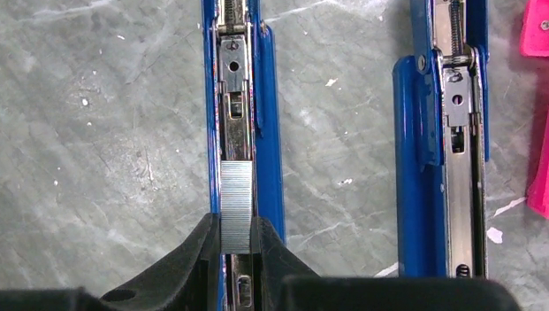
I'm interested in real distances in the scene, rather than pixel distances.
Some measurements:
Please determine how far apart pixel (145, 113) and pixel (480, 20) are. approx 15.0 centimeters
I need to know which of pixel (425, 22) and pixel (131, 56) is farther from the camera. Pixel (131, 56), I'd say.
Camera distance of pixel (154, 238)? 19.0 centimeters from the camera.
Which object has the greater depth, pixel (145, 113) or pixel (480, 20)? I think pixel (145, 113).
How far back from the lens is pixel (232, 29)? It's roughly 16.1 centimeters from the lens.
